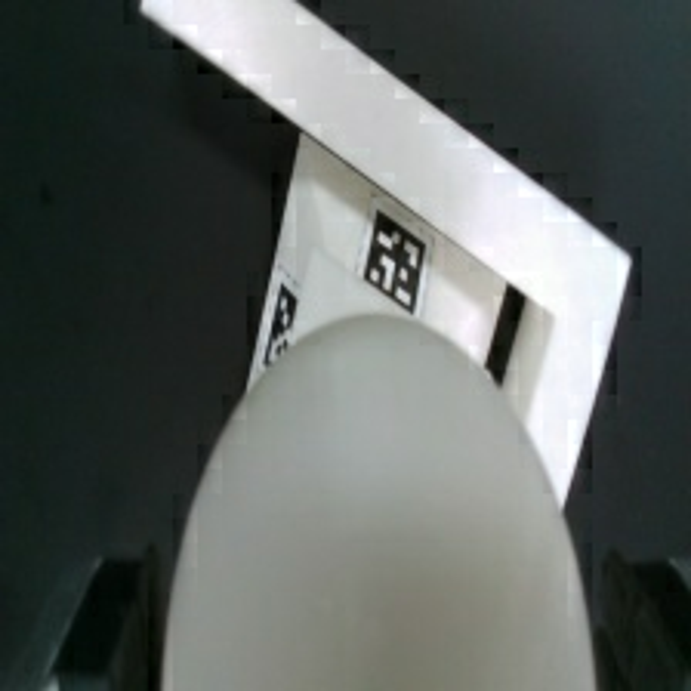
Determine whether the point at (217, 214) is positioned at a distance of less than 33 cm from the camera.
Yes.
Estimate the distance from the camera to the point at (581, 78). Use centimetres. Leave out the unit.
18.8
The point at (516, 63) from the point at (445, 442), distance? Use centimetres. Leave out the unit.
14.9
Give the depth of the point at (445, 442) relative to the camera. Use centimetres. Leave out the unit.
6.6
Measure how much further back the point at (448, 180) is relative to the point at (380, 479). Use centimetres. Leave out the unit.
9.9
Measure how far the point at (217, 214) and the point at (581, 78) are from each other. Use centimetres. Leave out the unit.
14.5
nearer the camera? the point at (516, 63) or the point at (362, 584)
point at (362, 584)
Distance between the point at (380, 479) and the point at (362, 584) please
Use centimetres. Leave out the unit.
0.8
